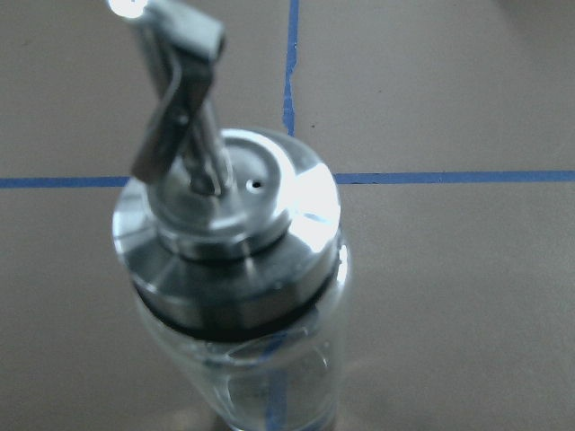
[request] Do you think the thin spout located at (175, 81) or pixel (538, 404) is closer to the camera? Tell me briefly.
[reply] That would be the thin spout located at (175, 81).
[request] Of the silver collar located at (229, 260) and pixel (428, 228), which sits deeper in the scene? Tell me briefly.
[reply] The farther one is pixel (428, 228).
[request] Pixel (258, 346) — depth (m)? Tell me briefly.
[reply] The depth is 0.095 m.
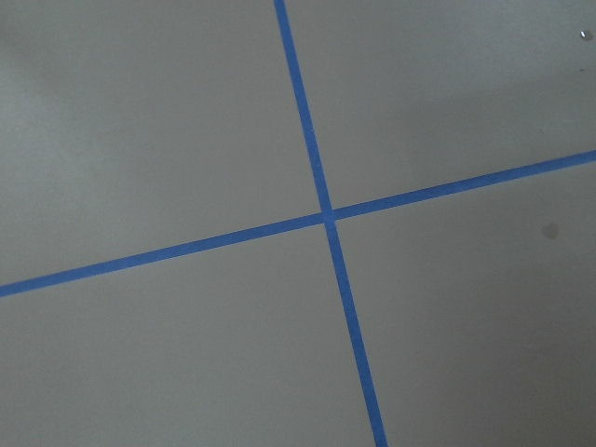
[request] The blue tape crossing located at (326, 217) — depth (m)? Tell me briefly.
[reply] The depth is 0.388 m.
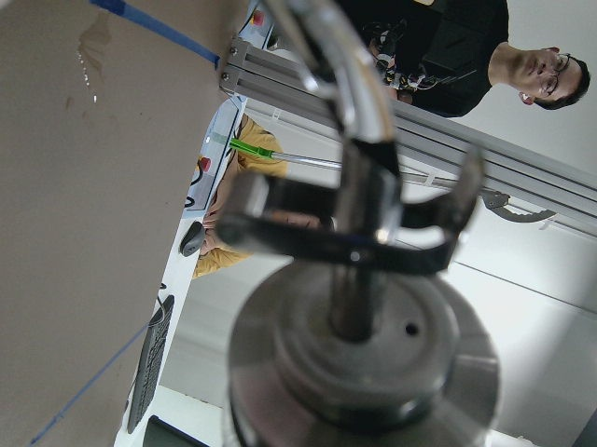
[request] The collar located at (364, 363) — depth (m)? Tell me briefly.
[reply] The depth is 0.138 m.
